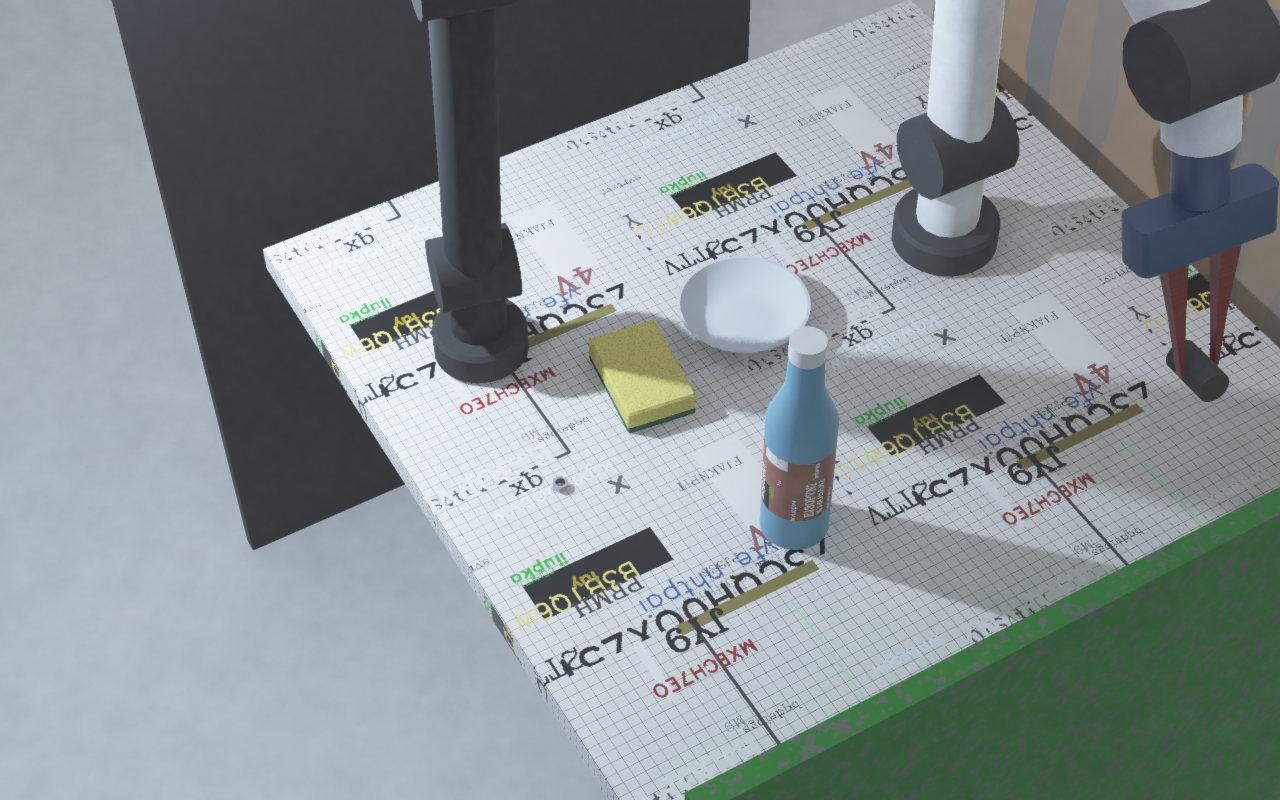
the cylinder @ (1201, 373) ↔ the bottle @ (800, 448) distance: 0.3 metres.
the spot at pixel (80, 604) observed depth: 2.8 metres.
nearest pick (the spot at pixel (394, 760), the bottle @ (800, 448)): The bottle @ (800, 448).
the cylinder @ (1201, 373) depth estimate: 1.7 metres.
closest between the spot at pixel (445, 336) and the spot at pixel (101, 408): The spot at pixel (445, 336).
measured depth of the sponge @ (642, 376): 1.9 metres.
